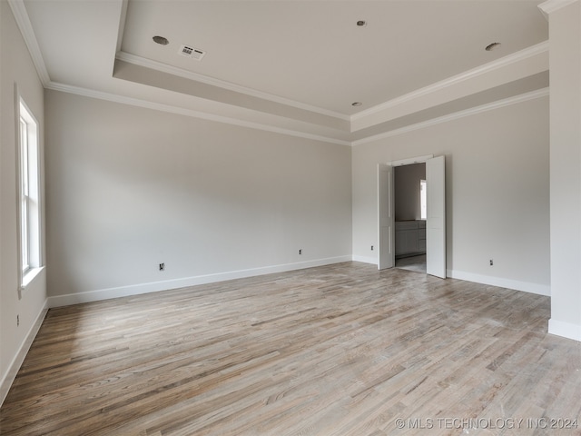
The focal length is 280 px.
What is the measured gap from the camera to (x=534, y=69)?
3.32 m

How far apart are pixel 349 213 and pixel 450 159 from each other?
239 cm

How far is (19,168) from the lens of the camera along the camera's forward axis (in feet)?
7.81

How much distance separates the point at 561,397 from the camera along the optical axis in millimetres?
1789

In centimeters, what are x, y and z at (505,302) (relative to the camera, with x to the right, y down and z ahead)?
(275, 108, 361)

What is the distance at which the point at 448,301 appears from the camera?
3648 mm

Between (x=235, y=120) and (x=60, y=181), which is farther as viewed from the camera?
(x=235, y=120)

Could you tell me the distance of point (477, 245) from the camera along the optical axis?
4.56 m

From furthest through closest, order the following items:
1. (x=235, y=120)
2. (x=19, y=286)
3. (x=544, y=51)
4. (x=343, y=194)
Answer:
1. (x=343, y=194)
2. (x=235, y=120)
3. (x=544, y=51)
4. (x=19, y=286)

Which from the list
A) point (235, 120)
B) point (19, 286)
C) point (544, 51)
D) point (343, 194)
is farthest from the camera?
point (343, 194)

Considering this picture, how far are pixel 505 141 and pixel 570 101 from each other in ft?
6.05

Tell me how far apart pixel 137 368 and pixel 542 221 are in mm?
5095

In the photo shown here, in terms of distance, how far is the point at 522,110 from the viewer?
405 centimetres

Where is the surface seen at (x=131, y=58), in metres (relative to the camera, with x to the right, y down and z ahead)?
(-1.92, -1.92, 3.40)

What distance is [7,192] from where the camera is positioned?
2.09 m

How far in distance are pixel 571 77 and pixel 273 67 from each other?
306 centimetres

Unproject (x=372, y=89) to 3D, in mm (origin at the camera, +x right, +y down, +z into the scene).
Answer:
(1277, -1996, 4379)

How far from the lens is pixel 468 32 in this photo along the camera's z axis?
2.97 metres

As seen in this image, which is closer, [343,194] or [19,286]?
[19,286]

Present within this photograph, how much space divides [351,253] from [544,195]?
3628mm

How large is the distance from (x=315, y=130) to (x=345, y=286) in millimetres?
3042

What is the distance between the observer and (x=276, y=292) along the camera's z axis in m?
4.17

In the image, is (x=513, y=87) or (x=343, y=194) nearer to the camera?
(x=513, y=87)
